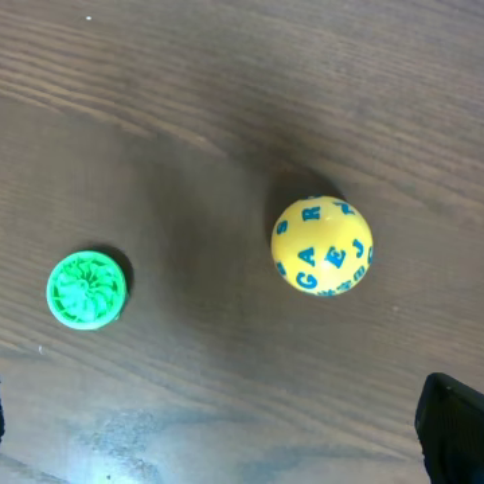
The depth of the green disc toy near 85,293 is 28.6 centimetres.
The physical width of the green disc toy near 85,293 comes out to 5.3 centimetres.
For the yellow lettered ball near 321,230, the width is 6.2 centimetres.
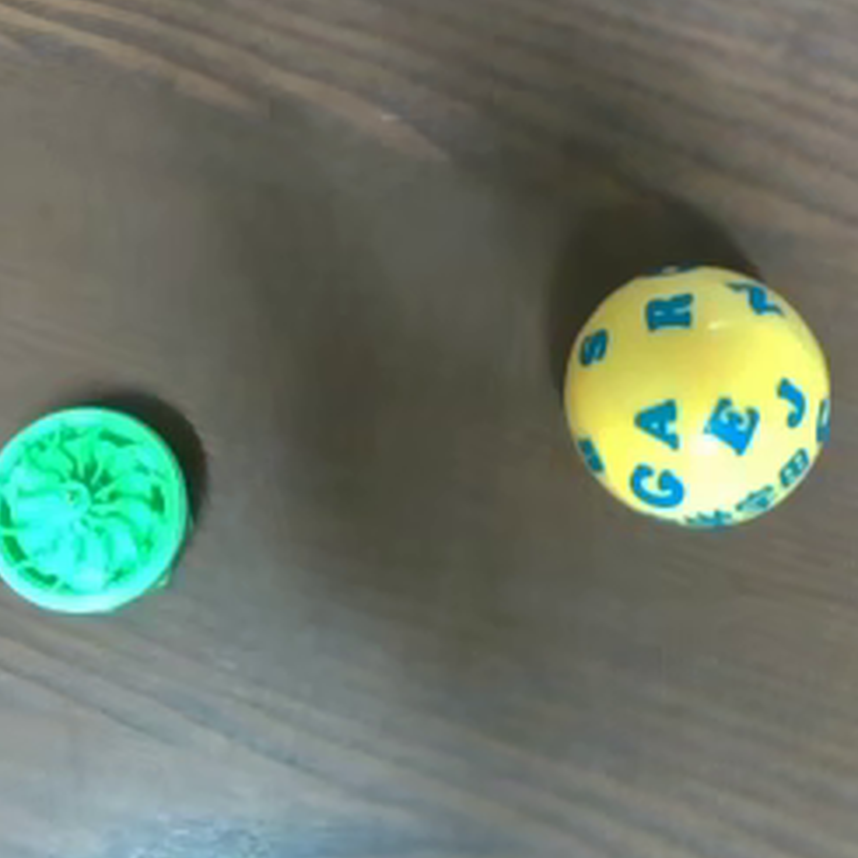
The depth of the green disc toy near 82,502 is 28.6 centimetres.
